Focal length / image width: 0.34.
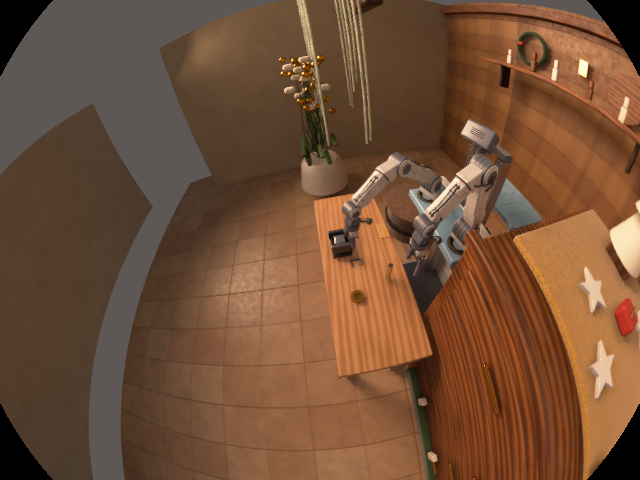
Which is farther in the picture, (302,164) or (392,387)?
(302,164)

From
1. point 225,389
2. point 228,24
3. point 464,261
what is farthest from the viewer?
point 228,24

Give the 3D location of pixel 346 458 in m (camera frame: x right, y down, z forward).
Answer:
(0.194, 1.603, 0.999)

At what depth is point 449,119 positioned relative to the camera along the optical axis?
277.6cm

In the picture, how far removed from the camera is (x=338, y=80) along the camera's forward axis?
8.118 ft

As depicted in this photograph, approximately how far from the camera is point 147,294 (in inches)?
87.94

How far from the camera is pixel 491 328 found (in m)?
0.454

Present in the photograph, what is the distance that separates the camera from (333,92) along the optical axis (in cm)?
261.2

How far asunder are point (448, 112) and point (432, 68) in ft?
2.635

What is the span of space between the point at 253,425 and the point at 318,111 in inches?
127.46

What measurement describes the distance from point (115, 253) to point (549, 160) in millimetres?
6143

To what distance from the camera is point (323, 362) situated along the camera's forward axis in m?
1.555

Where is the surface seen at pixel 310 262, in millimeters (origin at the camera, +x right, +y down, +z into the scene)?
(-98, 232, 2223)

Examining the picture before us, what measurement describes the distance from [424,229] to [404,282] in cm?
50.4

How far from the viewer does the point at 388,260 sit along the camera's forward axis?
3.824ft

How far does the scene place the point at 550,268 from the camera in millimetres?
373

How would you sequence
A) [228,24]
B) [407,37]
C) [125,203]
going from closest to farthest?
[228,24]
[407,37]
[125,203]

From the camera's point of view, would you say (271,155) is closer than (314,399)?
No

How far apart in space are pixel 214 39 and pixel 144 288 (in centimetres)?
356.5

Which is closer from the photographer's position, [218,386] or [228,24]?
[218,386]

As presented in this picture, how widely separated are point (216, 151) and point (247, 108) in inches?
35.43

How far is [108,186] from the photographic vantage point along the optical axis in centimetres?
247.0

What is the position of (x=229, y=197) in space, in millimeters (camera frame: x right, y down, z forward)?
(-1481, -695, 3286)
